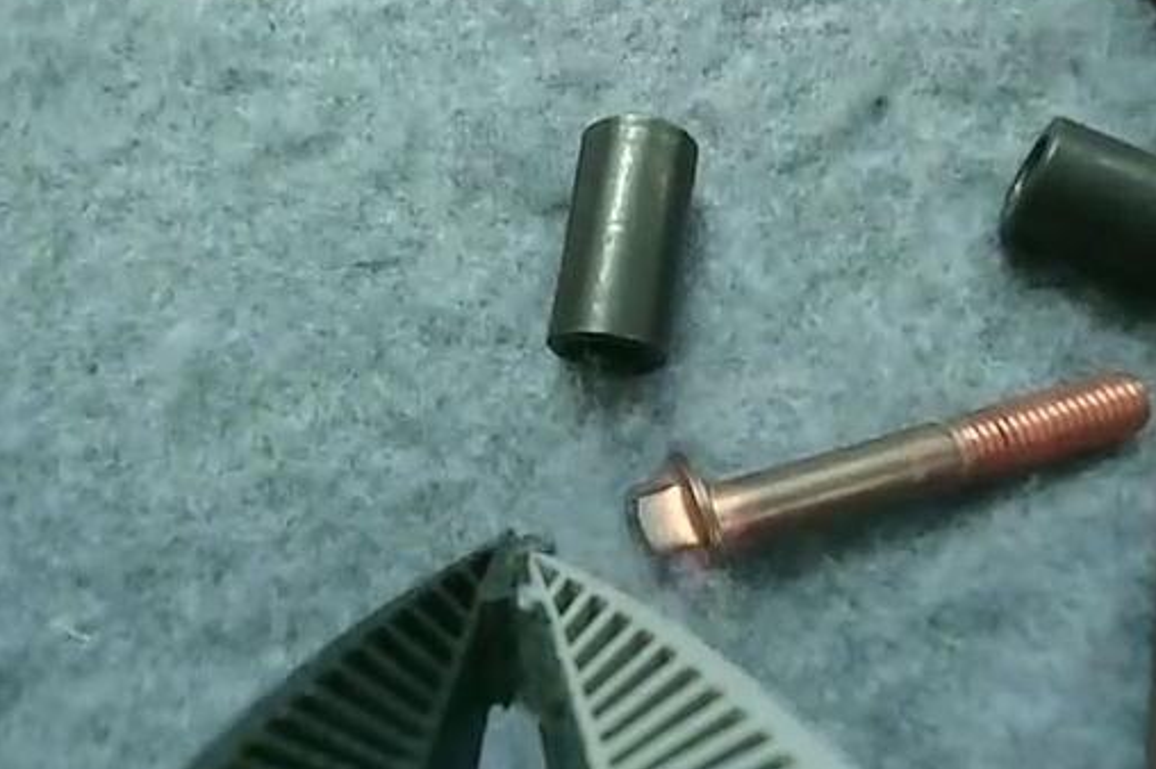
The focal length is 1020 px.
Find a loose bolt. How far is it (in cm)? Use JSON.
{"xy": [886, 469], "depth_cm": 14.0}
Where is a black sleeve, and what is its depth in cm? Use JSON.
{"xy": [624, 237], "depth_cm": 14.5}
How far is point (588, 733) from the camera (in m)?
0.092
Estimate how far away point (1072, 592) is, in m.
0.143
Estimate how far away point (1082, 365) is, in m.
0.151
